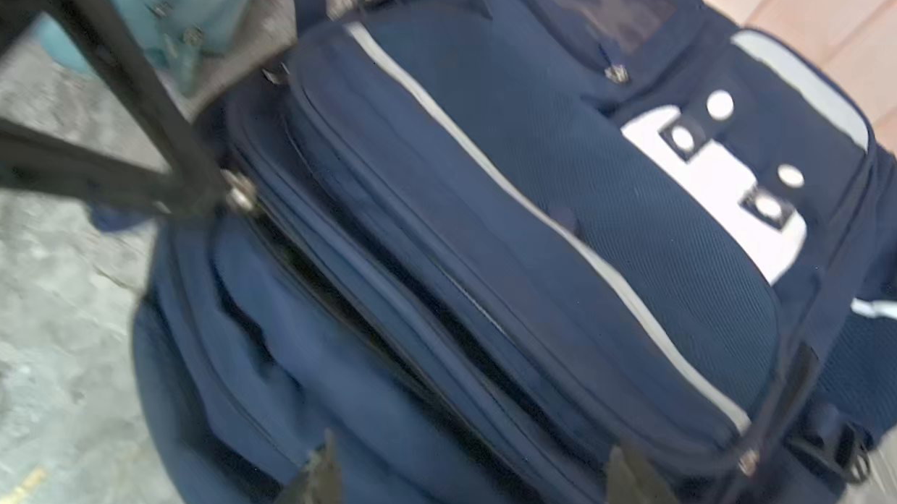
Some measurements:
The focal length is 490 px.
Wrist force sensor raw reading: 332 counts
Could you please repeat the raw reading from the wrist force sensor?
The wrist force sensor's raw reading is 332 counts.
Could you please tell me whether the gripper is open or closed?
It looks open.
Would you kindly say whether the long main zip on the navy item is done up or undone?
The long main zip appears to be undone, leaving a gap along the side.
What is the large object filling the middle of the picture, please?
A dark blue backpack.
The bag at (560, 217) sits on which side of the fingers, left or right?
Right.
